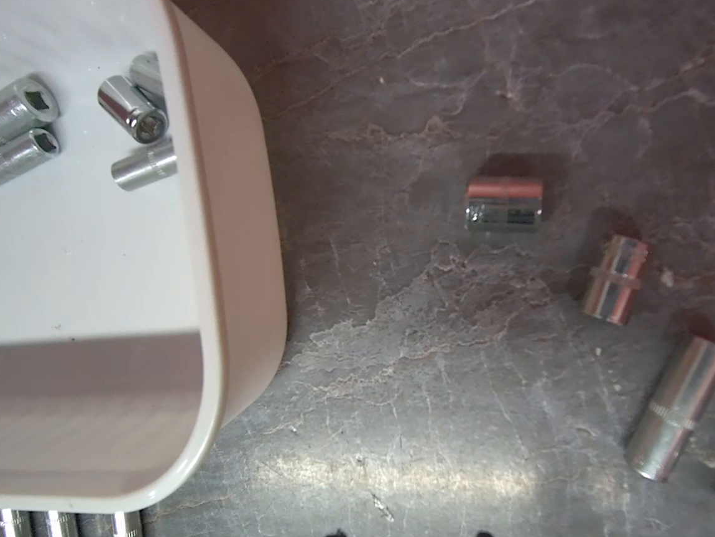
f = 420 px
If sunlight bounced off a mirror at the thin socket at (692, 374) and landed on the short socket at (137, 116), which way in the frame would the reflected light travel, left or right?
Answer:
left
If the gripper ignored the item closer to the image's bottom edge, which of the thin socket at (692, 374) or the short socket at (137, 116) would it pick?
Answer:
the short socket
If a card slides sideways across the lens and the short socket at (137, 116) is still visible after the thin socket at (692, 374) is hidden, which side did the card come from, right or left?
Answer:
right
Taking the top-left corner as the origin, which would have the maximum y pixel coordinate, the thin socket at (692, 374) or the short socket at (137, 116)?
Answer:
the thin socket
